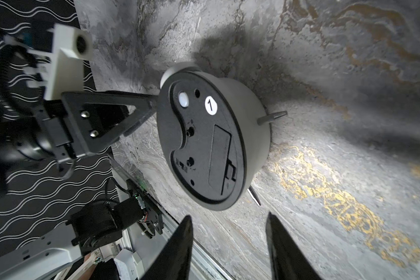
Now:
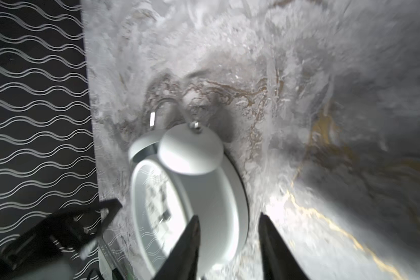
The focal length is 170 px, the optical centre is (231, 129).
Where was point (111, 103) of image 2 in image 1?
[103, 21]
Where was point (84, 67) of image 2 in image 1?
out of view
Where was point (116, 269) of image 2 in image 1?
[129, 179]
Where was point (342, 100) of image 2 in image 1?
out of view
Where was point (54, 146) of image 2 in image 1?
hidden
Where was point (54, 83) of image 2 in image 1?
[37, 3]
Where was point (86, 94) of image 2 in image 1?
[74, 19]
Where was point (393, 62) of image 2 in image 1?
out of view
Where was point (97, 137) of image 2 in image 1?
[94, 65]
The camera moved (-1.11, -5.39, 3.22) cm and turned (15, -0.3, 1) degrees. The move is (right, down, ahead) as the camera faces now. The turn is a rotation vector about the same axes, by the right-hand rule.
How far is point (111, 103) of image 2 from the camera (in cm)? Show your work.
Same point in image 1: (103, 21)
Lens distortion: small, but non-square pixels can throw off triangulation
Depth by eye ≈ 37.1 cm
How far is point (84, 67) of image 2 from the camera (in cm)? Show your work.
Same point in image 1: out of view, so can't triangulate
Depth by eye ≈ 54.7 cm
